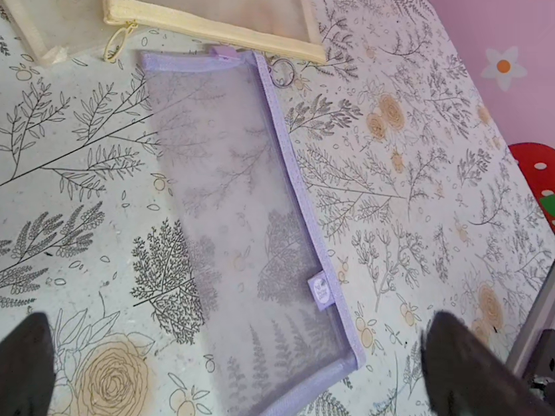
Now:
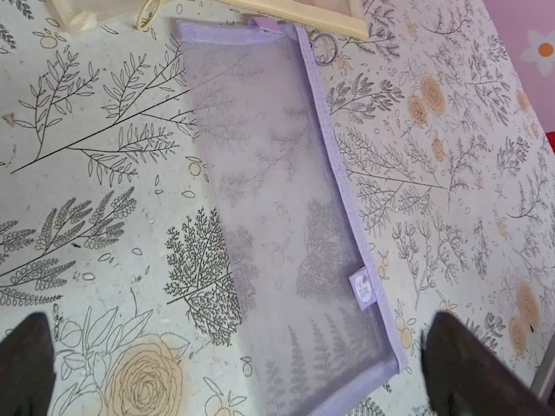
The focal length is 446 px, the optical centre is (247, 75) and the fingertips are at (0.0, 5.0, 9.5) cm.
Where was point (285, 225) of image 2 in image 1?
[246, 234]
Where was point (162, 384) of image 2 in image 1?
[129, 378]
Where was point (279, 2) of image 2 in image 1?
[238, 32]
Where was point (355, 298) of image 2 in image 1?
[314, 300]
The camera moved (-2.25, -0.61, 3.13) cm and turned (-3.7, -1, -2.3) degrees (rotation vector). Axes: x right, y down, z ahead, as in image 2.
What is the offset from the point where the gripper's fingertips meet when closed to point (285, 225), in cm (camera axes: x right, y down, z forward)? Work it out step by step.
Match in image 1: (246, 234)
Lens distortion: small
With the camera's turn undone = (246, 234) rotated by (3.7, 1, 2.3) degrees = (248, 202)
Disparity in x = 248 - 285 = -37 px
Pixels from centre = 248 - 247 = 1 px
Depth = (focal length * move right - pixels from centre * move ahead) / disparity = (446 * (-2.25) - 1 * 3.13) / (-37) = (-1003.5 - 3.13) / (-37) = -1006.63 / (-37) = 27.2 cm
Right of the camera: about 2.3 cm
Down from the camera: about 8.6 cm
Offset = (right, down, depth) - fingertips = (2.3, 8.6, 27.2) - (0.0, 5.0, 9.5) = (2.3, 3.6, 17.7) cm
Is that point where the fingertips would close? no
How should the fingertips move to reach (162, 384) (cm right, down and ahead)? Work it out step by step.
Match in image 1: (129, 378)
Lens distortion: small
With the camera's turn undone = (129, 378) rotated by (3.7, 1, 2.3) degrees = (131, 332)
Disparity in y = 332 - 384 = -52 px
Pixels from centre = 332 - 75 = 257 px
Depth = (focal length * move down - pixels from centre * move ahead) / disparity = (446 * (-0.61) - 257 * 3.13) / (-52) = (-272.06 - 804.41) / (-52) = -1076.47 / (-52) = 20.7 cm
Right of the camera: about -3.9 cm
Down from the camera: about 13.4 cm
Offset = (right, down, depth) - fingertips = (-3.9, 13.4, 20.7) - (0.0, 5.0, 9.5) = (-3.9, 8.4, 11.2) cm
Is that point where the fingertips would close? no
